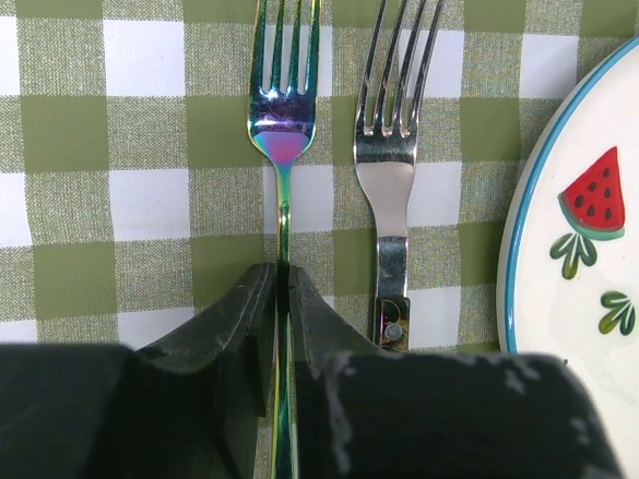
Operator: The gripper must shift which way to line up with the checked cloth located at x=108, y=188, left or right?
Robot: The answer is left.
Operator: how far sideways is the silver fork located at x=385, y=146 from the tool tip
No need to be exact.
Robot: Should be 4 centimeters to the right.
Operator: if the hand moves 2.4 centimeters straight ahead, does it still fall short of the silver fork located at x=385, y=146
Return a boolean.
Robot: True
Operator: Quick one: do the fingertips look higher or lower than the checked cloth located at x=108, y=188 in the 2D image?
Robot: The fingertips are lower in the 2D image.
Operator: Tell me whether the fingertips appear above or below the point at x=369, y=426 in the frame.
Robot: In the frame, the fingertips are above the point at x=369, y=426.
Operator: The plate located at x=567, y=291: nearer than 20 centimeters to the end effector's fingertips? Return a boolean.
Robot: True
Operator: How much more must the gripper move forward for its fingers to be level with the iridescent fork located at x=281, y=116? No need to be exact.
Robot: 4 centimeters from the fingertips.
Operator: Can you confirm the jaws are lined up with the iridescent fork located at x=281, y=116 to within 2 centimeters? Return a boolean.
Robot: False
